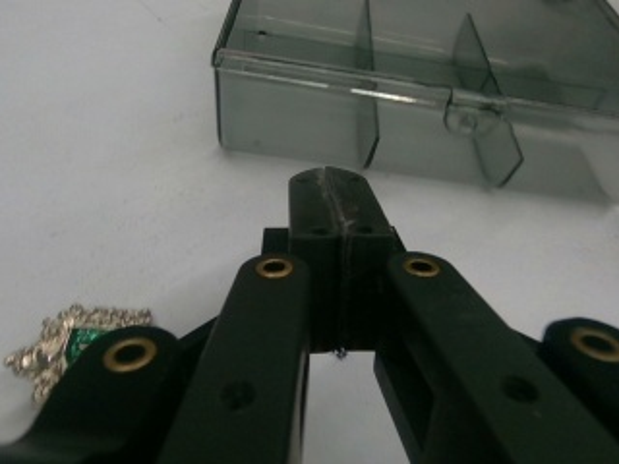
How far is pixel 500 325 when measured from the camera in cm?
6.4

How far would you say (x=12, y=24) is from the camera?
215mm

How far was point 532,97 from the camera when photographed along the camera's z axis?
9.39 inches

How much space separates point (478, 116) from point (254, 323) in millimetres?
134

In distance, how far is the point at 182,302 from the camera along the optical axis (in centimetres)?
13.6

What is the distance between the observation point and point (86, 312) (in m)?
0.119

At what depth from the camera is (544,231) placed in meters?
0.182

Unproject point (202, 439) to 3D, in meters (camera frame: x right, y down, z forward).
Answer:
(-0.012, 0.023, 0.046)

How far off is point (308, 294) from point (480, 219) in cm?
13.1

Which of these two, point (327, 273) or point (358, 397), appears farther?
point (358, 397)

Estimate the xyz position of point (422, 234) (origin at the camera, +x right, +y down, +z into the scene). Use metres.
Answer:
(0.045, 0.001, 0.170)

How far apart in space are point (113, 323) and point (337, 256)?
2.94 inches

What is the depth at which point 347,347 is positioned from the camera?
0.292ft

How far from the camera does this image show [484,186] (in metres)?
0.193

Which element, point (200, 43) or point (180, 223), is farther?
point (200, 43)

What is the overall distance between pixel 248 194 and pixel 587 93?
0.196m

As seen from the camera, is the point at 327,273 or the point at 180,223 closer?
the point at 327,273

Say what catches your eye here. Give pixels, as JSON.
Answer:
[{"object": "chain", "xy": [66, 339]}]
